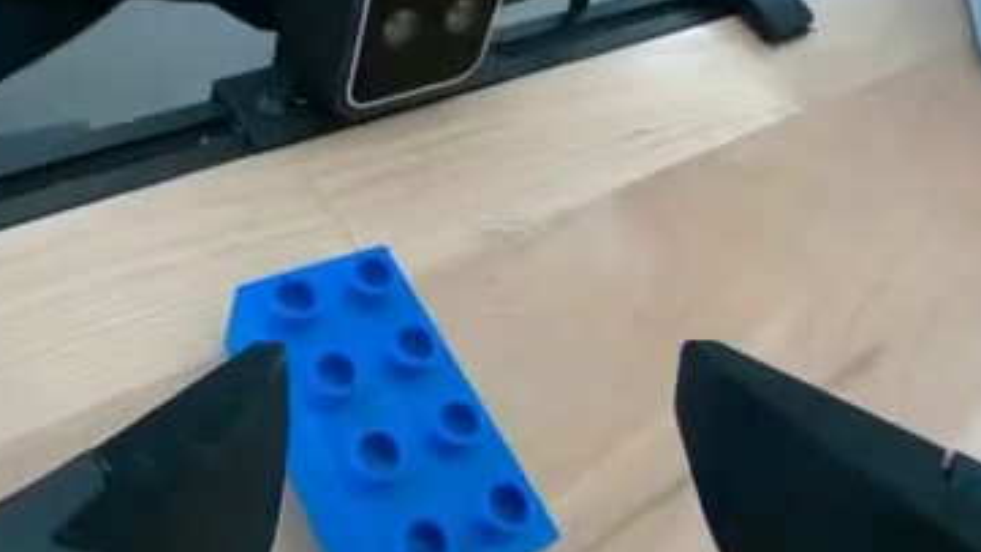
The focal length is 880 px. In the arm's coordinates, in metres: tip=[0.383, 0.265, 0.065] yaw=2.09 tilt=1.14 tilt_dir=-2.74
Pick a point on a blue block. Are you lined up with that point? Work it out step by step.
Blue block: at (422, 501)
Where the gripper would land, going straight down: (391, 543)
Gap right in the image: about 0.006 m
Gap up in the image: about 0.008 m
Image right, in the arm's axes = (cos(yaw), sin(yaw)) = (cos(2.09), sin(2.09)) = (-0.496, 0.868)
Image up, in the arm's axes = (-sin(yaw), cos(yaw)) = (-0.868, -0.496)
Move = gap right * image right + gap up * image up = 0.006 * (-0.496, 0.868) + 0.008 * (-0.868, -0.496) = (-0.010, 0.001) m
Target = tip + move = (0.383, 0.265) + (-0.010, 0.001) = (0.373, 0.266) m
Length of the move = sqrt((-0.010)^2 + 0.001^2) = 0.010 m
Lined up (within 0.02 m)? 0.010 < 0.02, so yes
